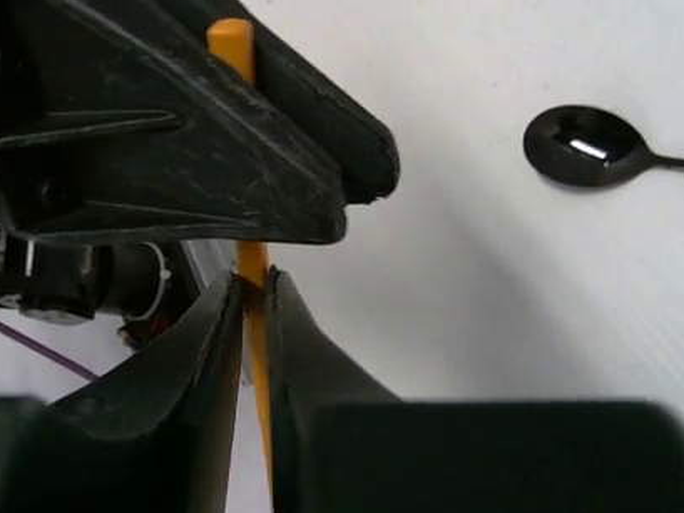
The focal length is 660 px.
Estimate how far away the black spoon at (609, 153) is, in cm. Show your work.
Actual span ≈ 3.4 cm
Edges: (609, 112), (609, 186)
Apparent span = 186 − 112 = 74 px
Depth = focal length × actual span / apparent span = 660 × 3.4 / 74 = 30.3 cm
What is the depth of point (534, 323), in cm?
31.9
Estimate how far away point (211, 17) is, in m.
0.13
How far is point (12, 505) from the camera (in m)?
0.03
